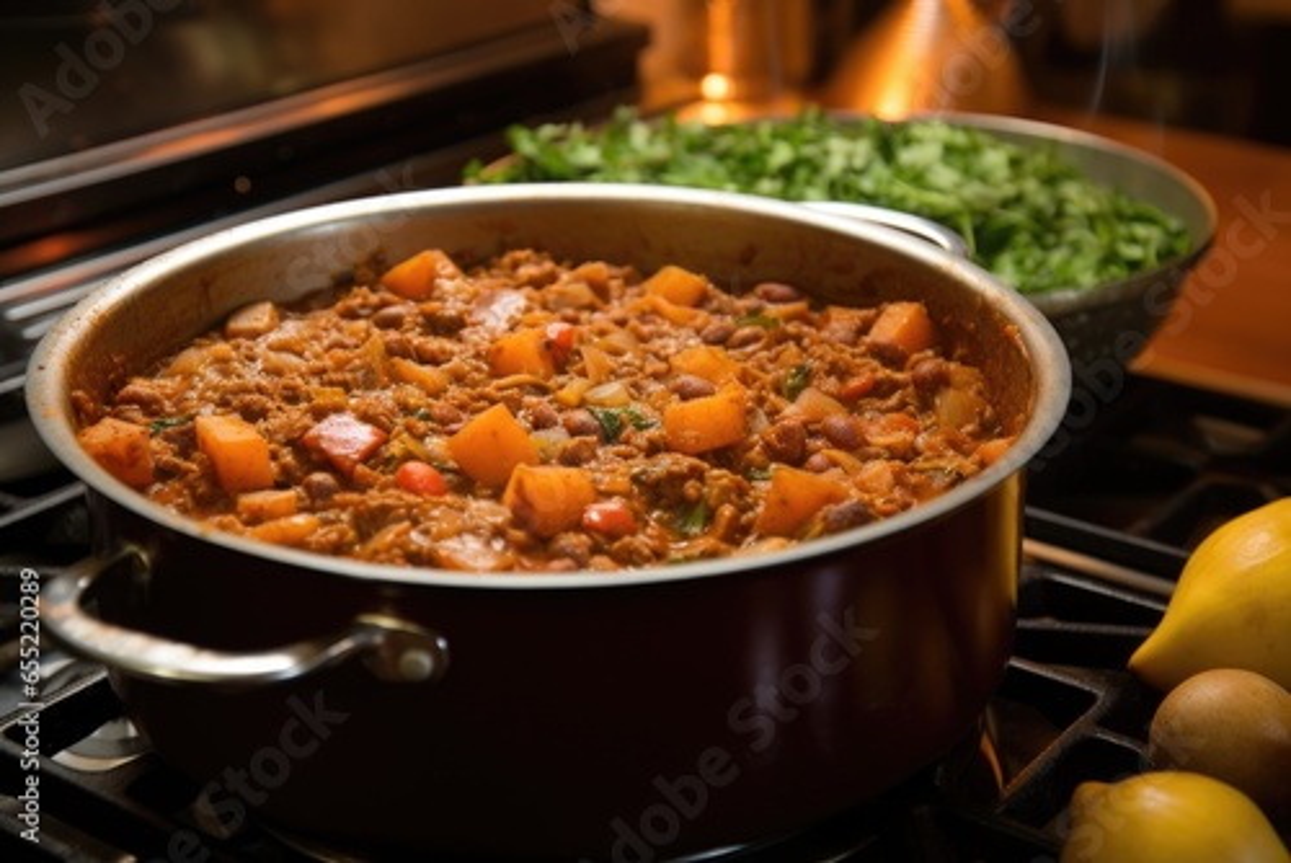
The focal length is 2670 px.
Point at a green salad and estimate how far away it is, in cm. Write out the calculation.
Position in the image: (874, 171)
Opposite edges: (512, 130), (1189, 239)
Size in pixels = √((1189 − 512)² + (239 − 130)²) = 686 px
Real size ≈ 26.4 cm
Depth = focal length × real size / size in pixels = 2670 × 26.4 / 686 = 102.8 cm
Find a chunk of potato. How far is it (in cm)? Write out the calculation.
Position in the image: (796, 499)
Opposite edges: (755, 525), (837, 476)
Size in pixels = √((837 − 755)² + (525 − 476)²) = 96 px
Real size ≈ 2.6 cm
Depth = focal length × real size / size in pixels = 2670 × 2.6 / 96 = 72.3 cm
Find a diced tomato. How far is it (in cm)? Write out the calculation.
Position in the image: (344, 440)
Opposite edges: (303, 437), (383, 443)
Size in pixels = √((383 − 303)² + (443 − 437)²) = 80 px
Real size ≈ 2.3 cm
Depth = focal length × real size / size in pixels = 2670 × 2.3 / 80 = 76.8 cm
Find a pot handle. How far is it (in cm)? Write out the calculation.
Position in the image: (228, 667)
Opposite edges: (42, 616), (445, 667)
Size in pixels = √((445 − 42)² + (667 − 616)²) = 406 px
Real size ≈ 9.3 cm
Depth = focal length × real size / size in pixels = 2670 × 9.3 / 406 = 61.2 cm
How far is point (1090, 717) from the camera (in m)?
0.724
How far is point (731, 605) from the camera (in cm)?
62.6
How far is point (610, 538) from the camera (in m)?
0.709
